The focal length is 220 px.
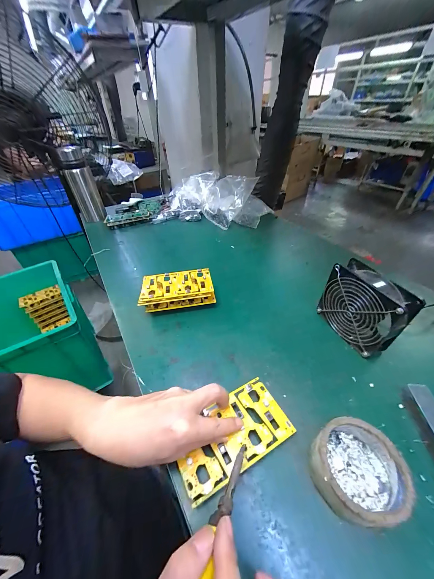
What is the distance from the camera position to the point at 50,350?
0.64 m

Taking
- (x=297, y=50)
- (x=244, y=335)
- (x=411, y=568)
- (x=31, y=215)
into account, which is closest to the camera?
(x=411, y=568)

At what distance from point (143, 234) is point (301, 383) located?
0.62 meters

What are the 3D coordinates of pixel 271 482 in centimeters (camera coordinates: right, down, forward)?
(6.2, 22.1, 24.7)

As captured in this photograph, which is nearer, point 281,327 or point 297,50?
point 281,327

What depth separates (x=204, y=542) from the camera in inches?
6.21

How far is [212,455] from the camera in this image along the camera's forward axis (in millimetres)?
251

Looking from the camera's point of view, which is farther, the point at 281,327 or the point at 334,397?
the point at 281,327

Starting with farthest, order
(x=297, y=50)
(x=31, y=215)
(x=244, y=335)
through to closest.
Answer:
1. (x=31, y=215)
2. (x=297, y=50)
3. (x=244, y=335)

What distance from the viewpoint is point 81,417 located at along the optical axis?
0.24 meters

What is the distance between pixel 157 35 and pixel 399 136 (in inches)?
92.14

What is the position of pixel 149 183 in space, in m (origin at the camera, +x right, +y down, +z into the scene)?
(-0.446, -0.702, 1.425)

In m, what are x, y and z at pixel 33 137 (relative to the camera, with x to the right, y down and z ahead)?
(-0.598, -0.496, 0.704)

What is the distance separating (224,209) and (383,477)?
72.2cm

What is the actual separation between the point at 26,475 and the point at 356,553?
1.112 ft

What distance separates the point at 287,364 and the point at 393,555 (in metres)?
0.20

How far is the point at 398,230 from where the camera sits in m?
2.19

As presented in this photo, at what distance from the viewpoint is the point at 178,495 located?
23.1cm

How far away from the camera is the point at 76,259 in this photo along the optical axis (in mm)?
1592

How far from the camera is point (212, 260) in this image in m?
0.58

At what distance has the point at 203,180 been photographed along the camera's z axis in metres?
0.85

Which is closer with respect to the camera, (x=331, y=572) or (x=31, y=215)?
(x=331, y=572)

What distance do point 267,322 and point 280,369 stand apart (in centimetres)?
9.3
